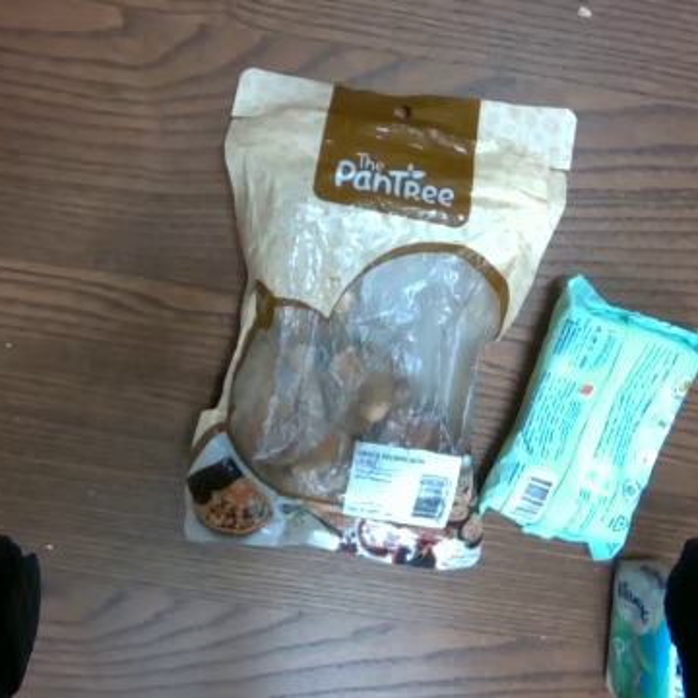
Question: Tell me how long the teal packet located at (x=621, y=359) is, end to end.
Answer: 0.117 m.

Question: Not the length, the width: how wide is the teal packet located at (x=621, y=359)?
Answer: 0.072 m.

